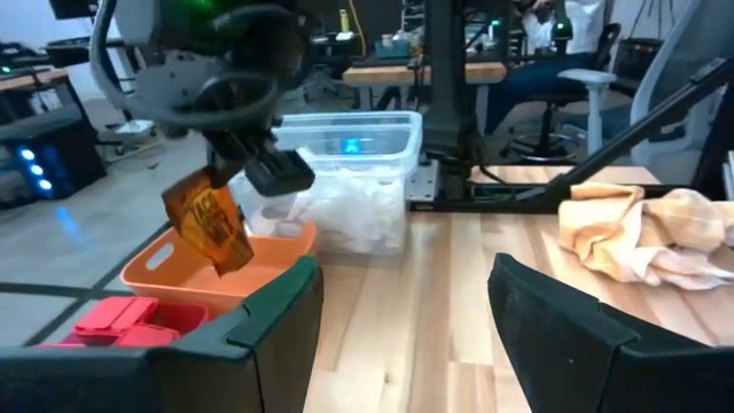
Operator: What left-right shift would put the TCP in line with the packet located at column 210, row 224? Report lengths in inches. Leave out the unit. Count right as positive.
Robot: -7.0
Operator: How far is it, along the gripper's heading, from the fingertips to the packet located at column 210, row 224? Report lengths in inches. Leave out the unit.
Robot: 10.2
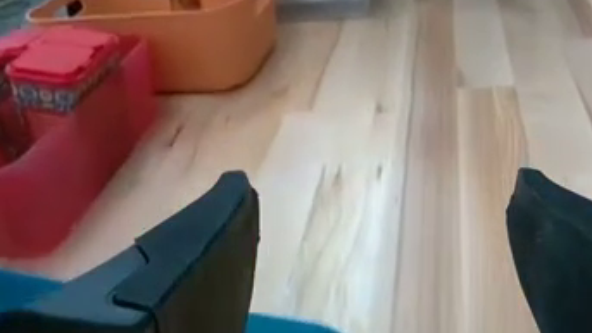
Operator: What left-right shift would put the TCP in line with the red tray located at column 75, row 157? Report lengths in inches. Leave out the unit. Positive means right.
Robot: -6.7
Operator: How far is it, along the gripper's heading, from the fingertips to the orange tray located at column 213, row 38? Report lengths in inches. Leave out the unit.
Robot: 13.5
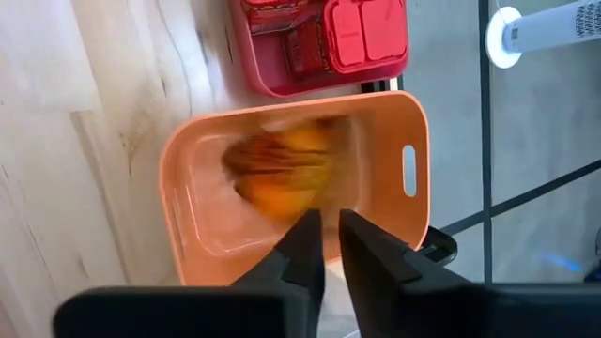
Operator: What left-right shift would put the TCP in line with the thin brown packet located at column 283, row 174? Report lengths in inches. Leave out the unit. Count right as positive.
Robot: -1.1
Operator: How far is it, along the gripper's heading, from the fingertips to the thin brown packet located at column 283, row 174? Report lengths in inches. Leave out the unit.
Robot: 5.8
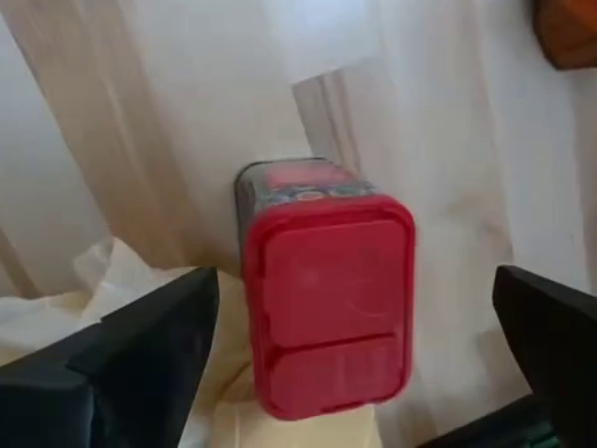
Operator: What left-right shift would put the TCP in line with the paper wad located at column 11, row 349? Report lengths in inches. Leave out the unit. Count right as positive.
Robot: -4.2
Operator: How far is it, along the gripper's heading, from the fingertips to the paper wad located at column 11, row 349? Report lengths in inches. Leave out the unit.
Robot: 0.6
